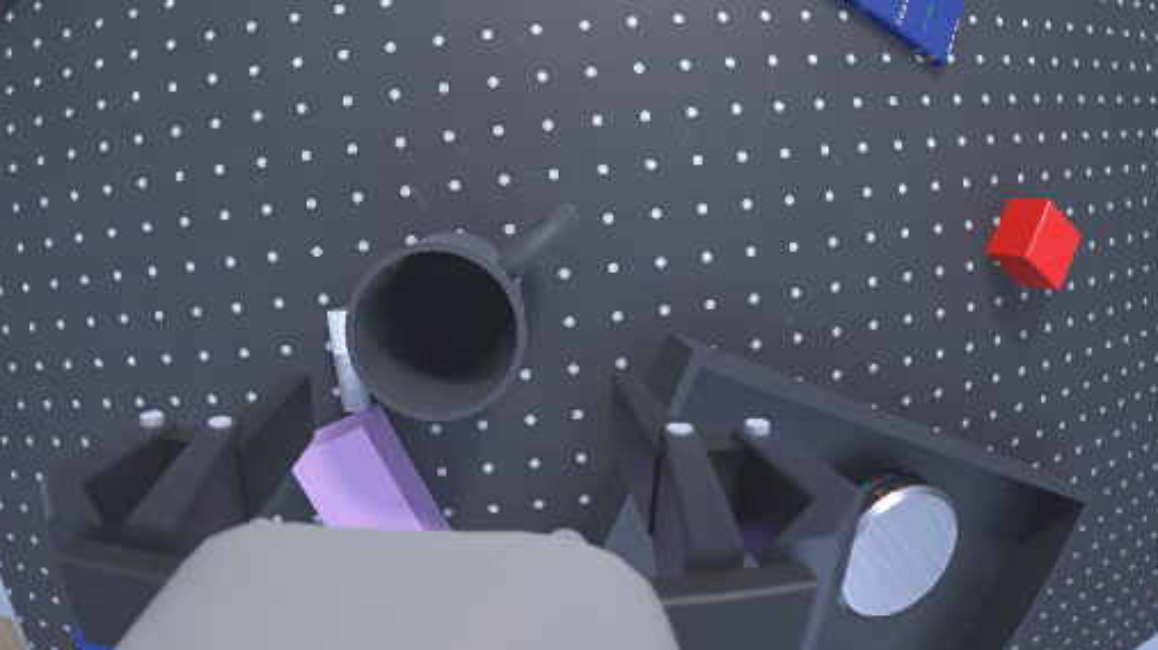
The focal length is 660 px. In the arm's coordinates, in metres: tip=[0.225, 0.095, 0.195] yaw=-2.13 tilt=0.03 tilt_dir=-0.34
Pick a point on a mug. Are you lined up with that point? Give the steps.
Mug: at (447, 319)
Spot straight below the gripper: (482, 307)
Gap right in the picture ≈ -0.017 m
Gap up in the picture ≈ -0.005 m
Picture right, in the arm's axes = (cos(yaw), sin(yaw)) = (cos(-2.13), sin(-2.13)) = (-0.531, -0.848)
Picture up, in the arm's axes = (-sin(yaw), cos(yaw)) = (0.848, -0.531)
Move = gap right × picture right + gap up × picture up = -0.017 × (-0.531, -0.848) + (-0.005) × (0.848, -0.531) = (0.005, 0.017) m
Goal = tip + move = (0.225, 0.095) + (0.005, 0.017) = (0.230, 0.112) m
Distance to move = √(0.005² + 0.017²) = 0.018 m
Lined up (within 0.02 m)? 0.018 < 0.02, so yes
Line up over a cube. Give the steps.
Cube: at (1035, 243)
Spot straight below the gripper: (482, 307)
Gap right in the picture ≈ 0.298 m
Gap up in the picture ≈ 0.033 m
Picture right, in the arm's axes = (cos(yaw), sin(yaw)) = (cos(-2.13), sin(-2.13)) = (-0.531, -0.848)
Picture up, in the arm's axes = (-sin(yaw), cos(yaw)) = (0.848, -0.531)
Move = gap right × picture right + gap up × picture up = 0.298 × (-0.531, -0.848) + 0.033 × (0.848, -0.531) = (-0.130, -0.270) m
Goal = tip + move = (0.225, 0.095) + (-0.130, -0.270) = (0.095, -0.175) m
Distance to move = √((-0.130)² + (-0.270)²) = 0.300 m
Lined up before the move (within 0.02 m)? 0.300 ≥ 0.02, so no
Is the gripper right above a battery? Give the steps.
Battery: at (346, 378)
Spot straight below the gripper: (482, 307)
Gap right in the picture ≈ -0.066 m
Gap up in the picture ≈ -0.033 m
Picture right, in the arm's axes = (cos(yaw), sin(yaw)) = (cos(-2.13), sin(-2.13)) = (-0.531, -0.848)
Picture up, in the arm's axes = (-sin(yaw), cos(yaw)) = (0.848, -0.531)
Move = gap right × picture right + gap up × picture up = -0.066 × (-0.531, -0.848) + (-0.033) × (0.848, -0.531) = (0.007, 0.073) m
Goal = tip + move = (0.225, 0.095) + (0.007, 0.073) = (0.232, 0.168) m
Distance to move = √(0.007² + 0.073²) = 0.073 m
Lined up (within 0.02 m)? 0.073 ≥ 0.02, so no
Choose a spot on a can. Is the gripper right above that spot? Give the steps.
Can: at (898, 543)
Spot straight below the gripper: (482, 307)
Gap right in the picture ≈ 0.223 m
Gap up in the picture ≈ -0.128 m
Picture right, in the arm's axes = (cos(yaw), sin(yaw)) = (cos(-2.13), sin(-2.13)) = (-0.531, -0.848)
Picture up, in the arm's axes = (-sin(yaw), cos(yaw)) = (0.848, -0.531)
Move = gap right × picture right + gap up × picture up = 0.223 × (-0.531, -0.848) + (-0.128) × (0.848, -0.531) = (-0.227, -0.121) m
Goal = tip + move = (0.225, 0.095) + (-0.227, -0.121) = (-0.002, -0.026) m
Distance to move = √((-0.227)² + (-0.121)²) = 0.257 m
Lined up (within 0.02 m)? 0.257 ≥ 0.02, so no
